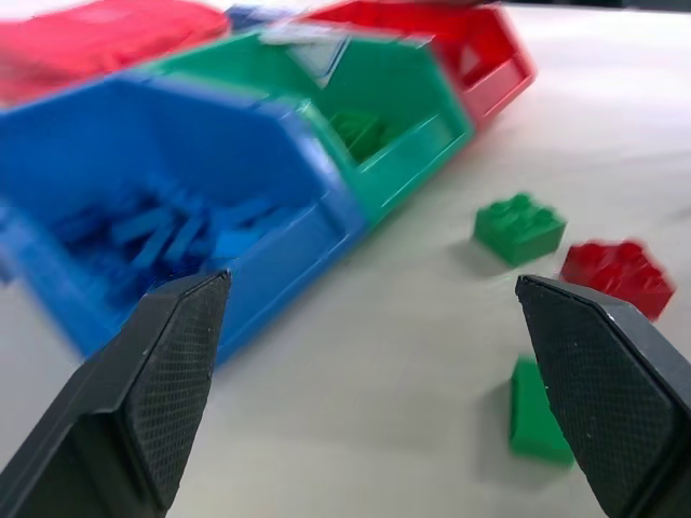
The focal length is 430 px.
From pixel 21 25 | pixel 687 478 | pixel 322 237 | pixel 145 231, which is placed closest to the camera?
pixel 687 478

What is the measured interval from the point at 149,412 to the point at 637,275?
0.654 feet

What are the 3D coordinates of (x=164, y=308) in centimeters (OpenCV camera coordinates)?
(-3.1, 0.8, 7.3)

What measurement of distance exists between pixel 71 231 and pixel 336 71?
7.84 inches

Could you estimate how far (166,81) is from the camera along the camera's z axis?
0.226 meters

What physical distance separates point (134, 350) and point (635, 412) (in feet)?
0.251

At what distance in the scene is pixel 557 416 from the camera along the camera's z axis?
0.276 ft

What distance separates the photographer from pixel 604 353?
0.232 ft

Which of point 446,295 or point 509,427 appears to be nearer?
point 509,427

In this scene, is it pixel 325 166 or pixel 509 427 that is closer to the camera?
pixel 509 427

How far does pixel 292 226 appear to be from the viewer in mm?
178

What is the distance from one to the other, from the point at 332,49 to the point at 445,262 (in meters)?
0.174

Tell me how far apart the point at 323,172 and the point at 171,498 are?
145 millimetres

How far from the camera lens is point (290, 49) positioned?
1.025 feet

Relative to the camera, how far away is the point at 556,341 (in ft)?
0.283

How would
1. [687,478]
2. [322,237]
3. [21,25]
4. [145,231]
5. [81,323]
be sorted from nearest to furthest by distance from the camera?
[687,478] → [81,323] → [322,237] → [145,231] → [21,25]

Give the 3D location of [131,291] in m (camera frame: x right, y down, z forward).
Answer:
(-0.102, 0.014, 0.202)

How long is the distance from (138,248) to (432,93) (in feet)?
0.650

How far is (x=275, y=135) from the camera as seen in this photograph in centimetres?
19.0

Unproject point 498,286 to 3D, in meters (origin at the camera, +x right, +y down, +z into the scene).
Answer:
(0.078, 0.013, 0.215)

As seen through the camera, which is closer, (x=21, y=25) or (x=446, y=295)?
(x=446, y=295)

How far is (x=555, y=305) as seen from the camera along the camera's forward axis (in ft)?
0.285

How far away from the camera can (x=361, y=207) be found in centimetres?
20.0
